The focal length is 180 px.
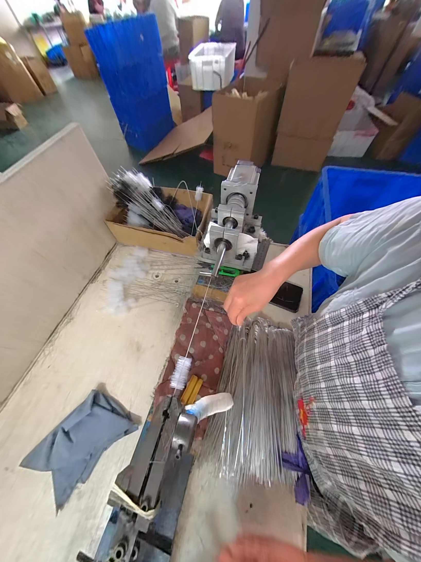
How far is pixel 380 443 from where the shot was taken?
165mm

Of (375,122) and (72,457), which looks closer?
(72,457)

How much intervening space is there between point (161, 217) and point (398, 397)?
57.7 centimetres

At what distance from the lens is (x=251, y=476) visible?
0.305 meters

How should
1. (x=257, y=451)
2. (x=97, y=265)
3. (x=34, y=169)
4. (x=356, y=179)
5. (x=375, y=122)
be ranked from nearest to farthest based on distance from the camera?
(x=257, y=451)
(x=34, y=169)
(x=97, y=265)
(x=356, y=179)
(x=375, y=122)

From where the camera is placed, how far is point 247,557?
0.756ft

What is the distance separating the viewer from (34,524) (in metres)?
0.298

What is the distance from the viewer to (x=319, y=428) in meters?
0.224

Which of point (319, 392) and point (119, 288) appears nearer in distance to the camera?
point (319, 392)

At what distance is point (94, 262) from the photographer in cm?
52.7

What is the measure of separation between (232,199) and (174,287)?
275 millimetres

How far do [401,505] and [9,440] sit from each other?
1.959 feet

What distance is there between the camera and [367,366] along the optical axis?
191 mm

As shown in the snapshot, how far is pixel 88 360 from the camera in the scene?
1.382 feet

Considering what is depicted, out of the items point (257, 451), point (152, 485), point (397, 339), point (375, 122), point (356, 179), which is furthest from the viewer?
point (375, 122)

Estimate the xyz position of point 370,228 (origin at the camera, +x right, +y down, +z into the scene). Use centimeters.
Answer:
(22.5, -7.4, 25.4)

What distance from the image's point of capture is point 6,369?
0.375 m

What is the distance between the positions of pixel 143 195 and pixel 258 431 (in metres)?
0.646

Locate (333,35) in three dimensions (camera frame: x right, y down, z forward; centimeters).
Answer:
(107.2, -214.2, 157.4)

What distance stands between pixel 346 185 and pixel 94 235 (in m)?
1.001

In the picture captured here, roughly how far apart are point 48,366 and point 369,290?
63.0cm

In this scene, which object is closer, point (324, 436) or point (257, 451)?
point (324, 436)

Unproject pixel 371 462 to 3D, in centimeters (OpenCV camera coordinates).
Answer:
(15.0, 16.8, 16.8)
